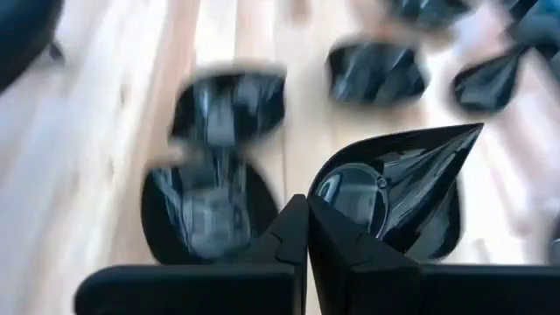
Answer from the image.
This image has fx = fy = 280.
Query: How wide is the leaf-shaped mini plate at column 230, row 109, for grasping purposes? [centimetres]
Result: 8.6
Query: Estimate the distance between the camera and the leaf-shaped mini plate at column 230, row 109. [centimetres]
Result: 22.6
